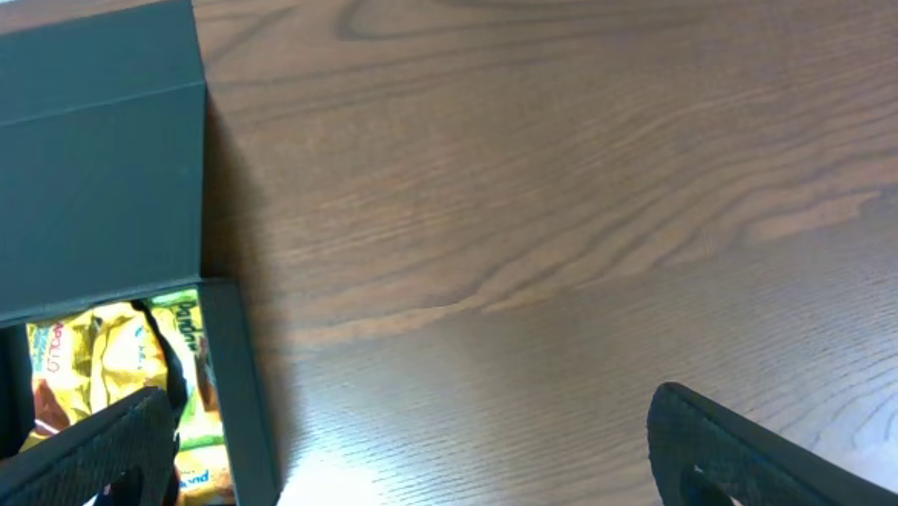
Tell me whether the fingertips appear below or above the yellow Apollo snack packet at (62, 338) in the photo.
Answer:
below
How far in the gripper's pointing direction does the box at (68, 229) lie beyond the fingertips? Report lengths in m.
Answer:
0.251 m
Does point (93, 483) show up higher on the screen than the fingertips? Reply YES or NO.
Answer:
NO
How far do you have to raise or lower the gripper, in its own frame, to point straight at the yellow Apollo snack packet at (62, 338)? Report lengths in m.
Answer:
0.149 m down
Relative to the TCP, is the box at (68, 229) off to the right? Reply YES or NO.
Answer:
NO
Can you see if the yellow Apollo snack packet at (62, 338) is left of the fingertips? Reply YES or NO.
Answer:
YES
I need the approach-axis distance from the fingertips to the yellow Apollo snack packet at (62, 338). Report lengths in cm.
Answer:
23.4 cm
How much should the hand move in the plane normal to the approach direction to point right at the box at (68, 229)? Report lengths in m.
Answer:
0.241 m left, 0.067 m down
